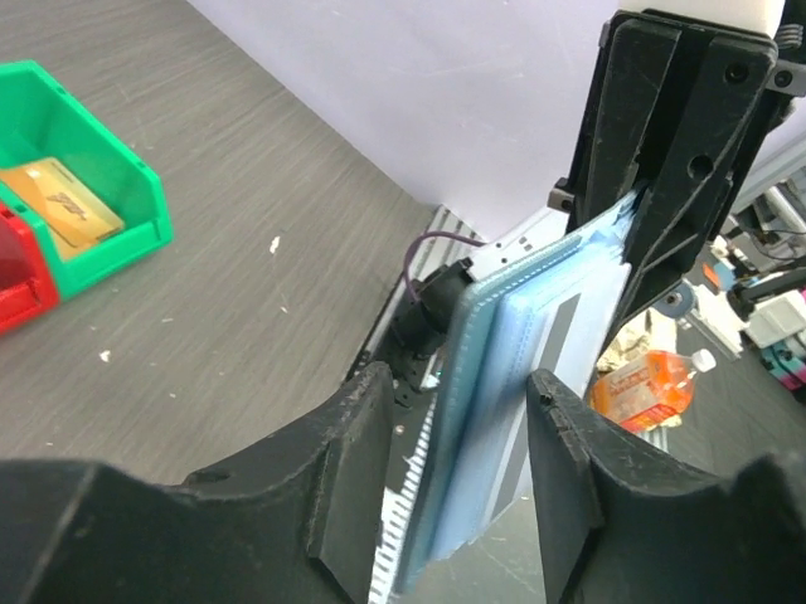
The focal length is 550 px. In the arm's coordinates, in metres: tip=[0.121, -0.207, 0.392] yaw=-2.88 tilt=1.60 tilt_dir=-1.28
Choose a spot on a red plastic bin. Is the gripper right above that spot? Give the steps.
Red plastic bin: pixel (15, 292)
Where the gripper would land: (456, 370)
Gap right in the image ≈ -0.152 m
Gap up in the image ≈ 0.185 m
Image right, in the arm's axes = (cos(yaw), sin(yaw)) = (cos(-2.88), sin(-2.88)) = (-0.966, -0.259)
Image up, in the arm's axes = (-sin(yaw), cos(yaw)) = (0.259, -0.966)
Move = gap right · image right + gap up · image up = -0.152 · (-0.966, -0.259) + 0.185 · (0.259, -0.966) = (0.195, -0.139) m
New position = tip + move = (0.121, -0.207) + (0.195, -0.139) = (0.316, -0.346) m
Length of the move = √(0.195² + (-0.139)²) = 0.239 m
Lined up (within 0.02 m)? 0.239 ≥ 0.02, so no
